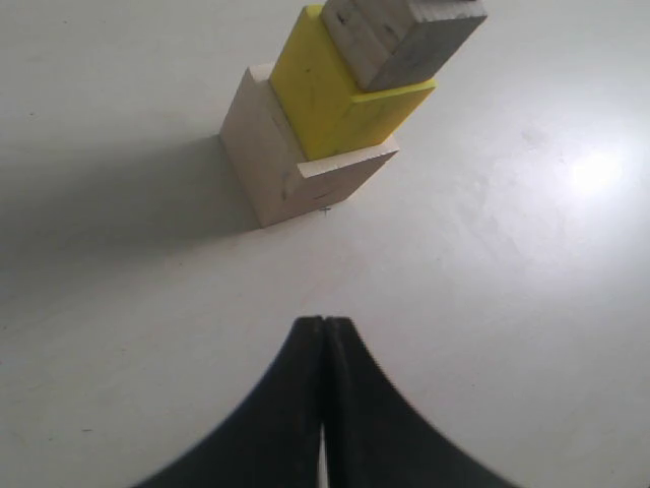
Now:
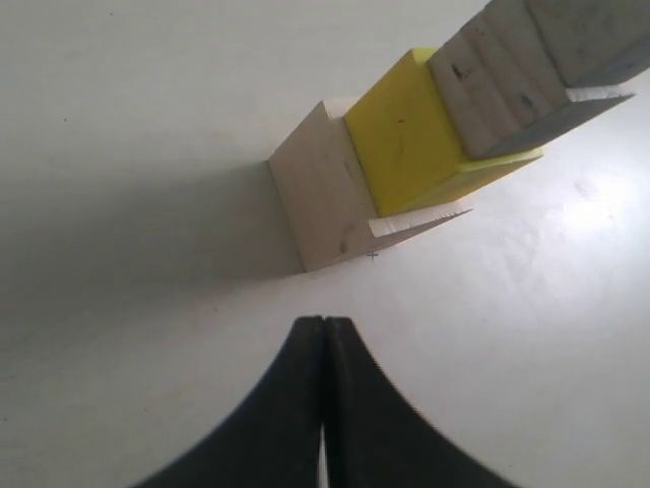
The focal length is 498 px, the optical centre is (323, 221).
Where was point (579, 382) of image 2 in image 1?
[538, 310]
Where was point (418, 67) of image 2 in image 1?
[313, 21]
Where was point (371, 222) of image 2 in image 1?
[300, 165]
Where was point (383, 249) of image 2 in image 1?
[335, 203]
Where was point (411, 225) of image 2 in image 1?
[339, 166]
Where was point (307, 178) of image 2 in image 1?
[248, 140]
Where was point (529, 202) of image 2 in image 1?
[477, 153]
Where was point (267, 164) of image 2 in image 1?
[218, 137]
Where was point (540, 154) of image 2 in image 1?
[433, 85]
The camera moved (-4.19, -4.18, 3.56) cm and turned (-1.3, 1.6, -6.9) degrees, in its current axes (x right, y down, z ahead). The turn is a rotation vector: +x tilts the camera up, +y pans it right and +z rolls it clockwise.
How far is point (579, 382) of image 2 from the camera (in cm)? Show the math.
Same point in image 1: (538, 310)
Lens distortion: small
Without the rotation = (538, 310) rotated by (1.3, -1.6, 6.9) degrees = (510, 321)
Disparity in x = 510 - 579 = -69 px
Pixels from centre = 510 - 323 = 187 px
Depth = (focal length * move right - pixels from centre * move ahead) / disparity = (498 * (-4.19) - 187 * 3.56) / (-69) = (-2086.62 - 665.72) / (-69) = -2752.34 / (-69) = 39.9 cm
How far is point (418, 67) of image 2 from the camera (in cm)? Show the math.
Same point in image 1: (313, 21)
Lens distortion: small
Without the rotation = (313, 21) rotated by (1.3, -1.6, 6.9) degrees = (324, 7)
Disparity in x = 324 - 418 = -94 px
Pixels from centre = 324 - 323 = 1 px
Depth = (focal length * move right - pixels from centre * move ahead) / disparity = (498 * (-4.19) - 1 * 3.56) / (-94) = (-2086.62 - 3.56) / (-94) = -2090.18 / (-94) = 22.2 cm
